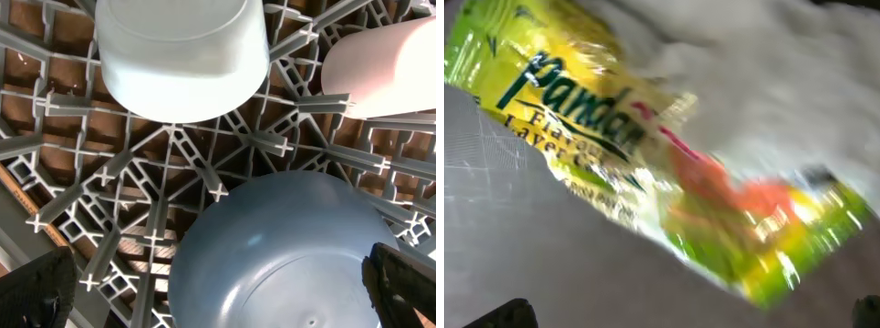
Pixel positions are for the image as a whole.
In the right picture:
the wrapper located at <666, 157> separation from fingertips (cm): 4.8
